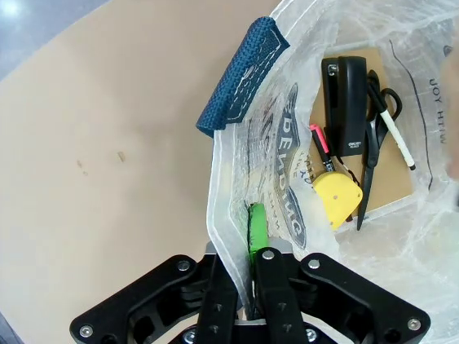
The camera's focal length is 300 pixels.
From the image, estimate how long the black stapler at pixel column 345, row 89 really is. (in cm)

10.7 cm.

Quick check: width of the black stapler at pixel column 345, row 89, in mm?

45 mm.

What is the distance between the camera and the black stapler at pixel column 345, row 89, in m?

0.296 m.

